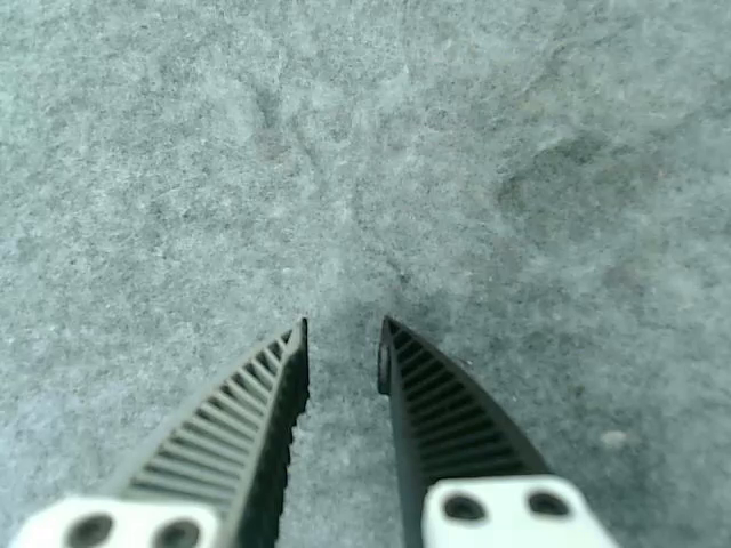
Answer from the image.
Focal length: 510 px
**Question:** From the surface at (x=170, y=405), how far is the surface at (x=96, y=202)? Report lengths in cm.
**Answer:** 6.6

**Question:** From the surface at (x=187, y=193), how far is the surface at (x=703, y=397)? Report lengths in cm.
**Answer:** 15.3

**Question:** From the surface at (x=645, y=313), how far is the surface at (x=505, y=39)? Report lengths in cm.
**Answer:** 9.1

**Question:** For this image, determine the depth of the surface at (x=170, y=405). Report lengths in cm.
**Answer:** 14.3

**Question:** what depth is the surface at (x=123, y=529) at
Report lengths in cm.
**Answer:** 6.7

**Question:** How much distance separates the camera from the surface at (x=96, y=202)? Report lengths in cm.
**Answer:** 15.7

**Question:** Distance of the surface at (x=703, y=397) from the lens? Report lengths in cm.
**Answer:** 13.4

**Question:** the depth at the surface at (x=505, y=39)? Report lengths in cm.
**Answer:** 15.9

